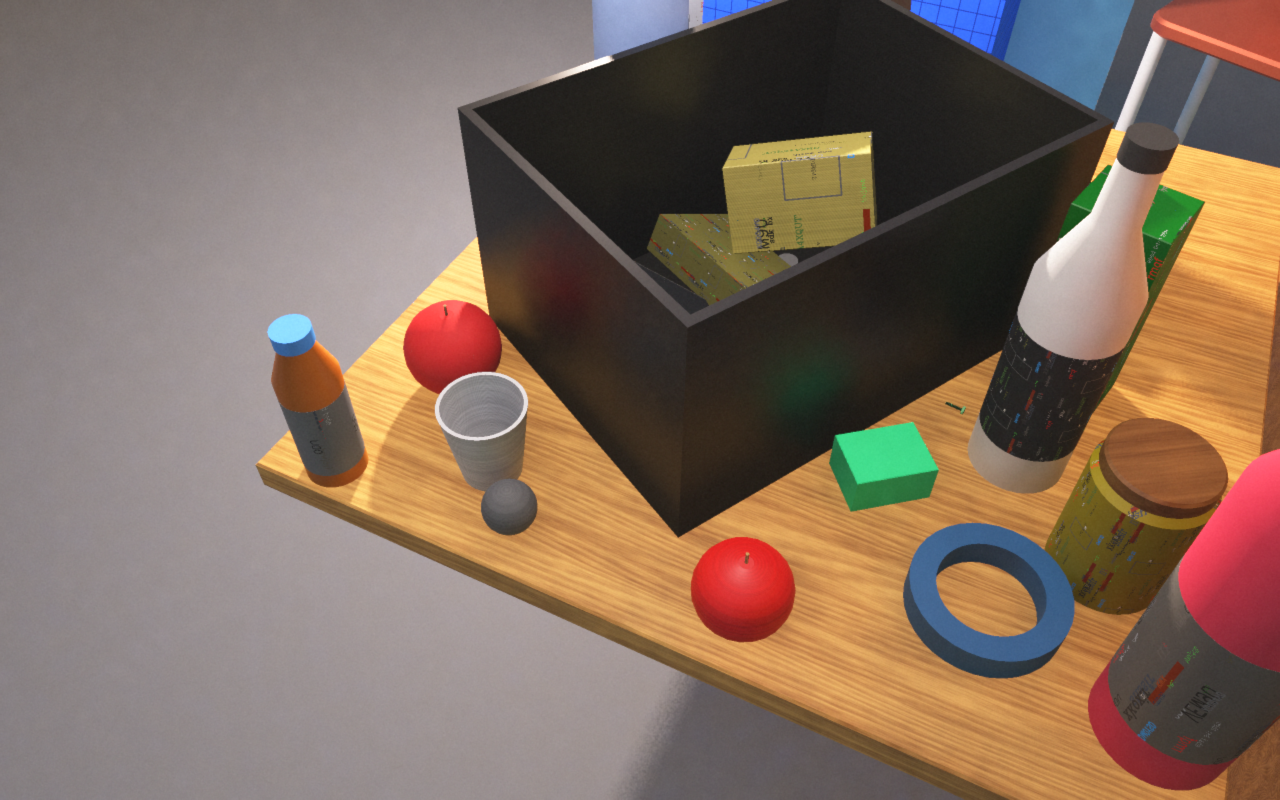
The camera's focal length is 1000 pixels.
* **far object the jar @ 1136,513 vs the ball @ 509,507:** the ball
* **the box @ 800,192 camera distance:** 34 inches
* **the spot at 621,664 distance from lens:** 57 inches
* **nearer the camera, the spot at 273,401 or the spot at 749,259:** the spot at 749,259
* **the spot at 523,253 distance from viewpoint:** 31 inches
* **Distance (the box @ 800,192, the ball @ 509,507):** 14 inches
